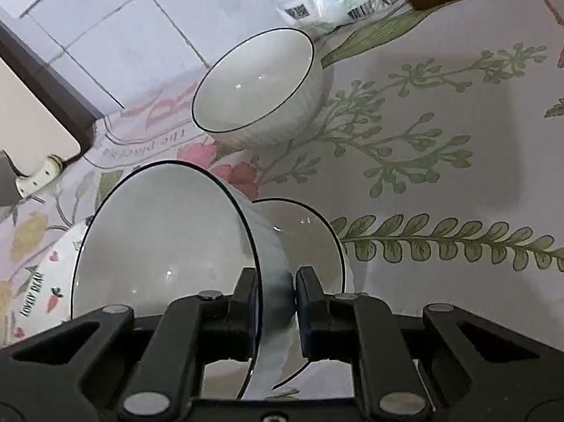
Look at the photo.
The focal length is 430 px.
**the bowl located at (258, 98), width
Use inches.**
I'd say 4.5 in.

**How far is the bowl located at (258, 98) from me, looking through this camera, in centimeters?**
It's 39.7 cm away.

